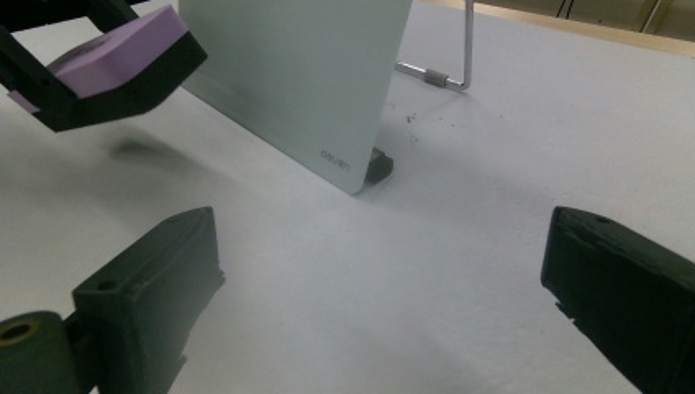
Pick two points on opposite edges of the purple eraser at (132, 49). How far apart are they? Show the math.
Real size ≈ 6.0 cm
Edge pixels: (65, 83), (182, 24)
Size in the image = √((182 - 65)² + (83 - 24)²) = 131 px
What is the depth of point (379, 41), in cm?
16.5
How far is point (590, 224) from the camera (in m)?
0.08
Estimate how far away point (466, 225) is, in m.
0.18
